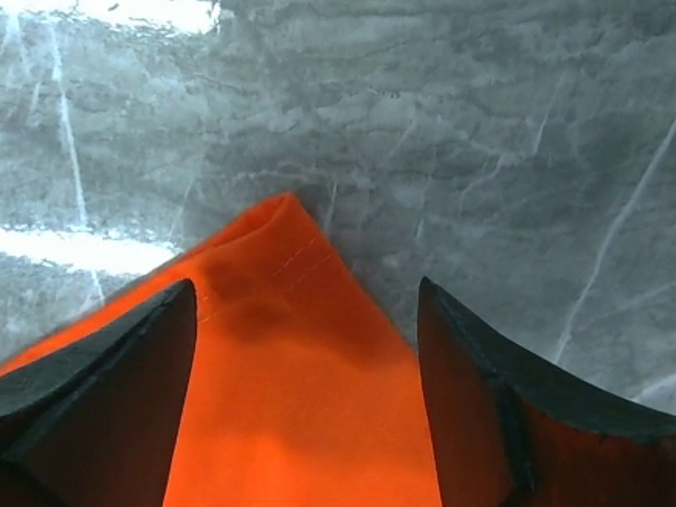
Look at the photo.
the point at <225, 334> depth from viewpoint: 0.170 metres
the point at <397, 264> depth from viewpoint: 0.166 metres
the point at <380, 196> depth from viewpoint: 0.158 metres
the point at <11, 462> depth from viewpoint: 0.063 metres
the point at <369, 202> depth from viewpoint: 0.159 metres
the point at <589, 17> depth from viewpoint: 0.144 metres
